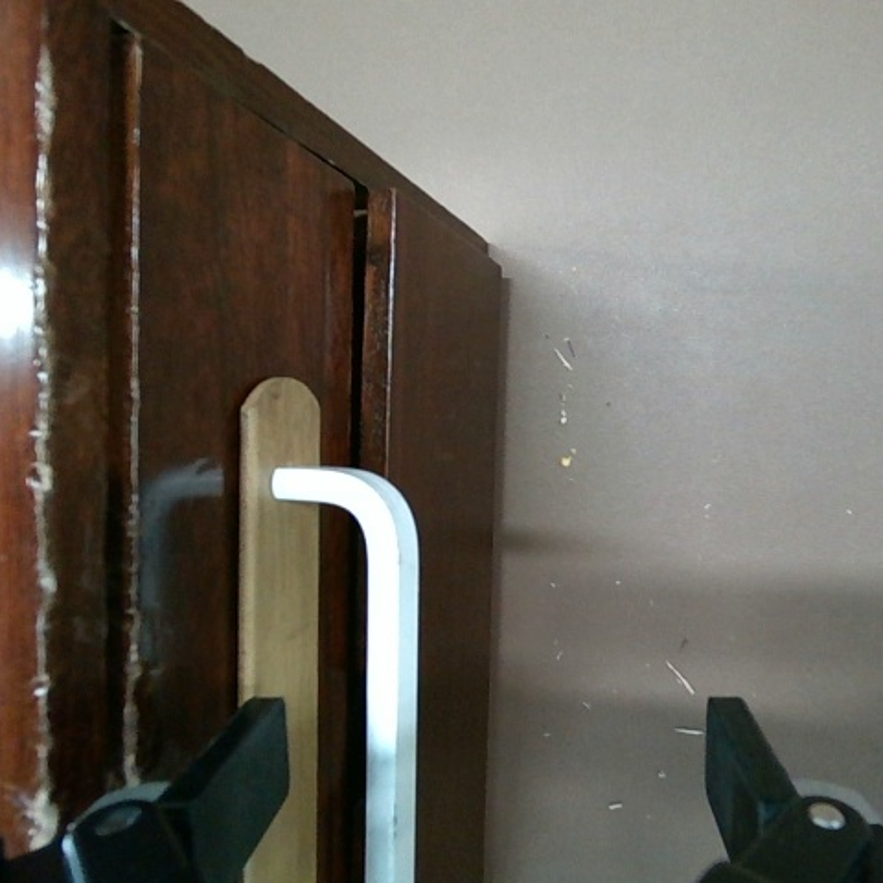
**Question:** Straight-line distance, gripper fingertips to the white handle?
a) 2.6 cm b) 5.4 cm
**Answer:** b

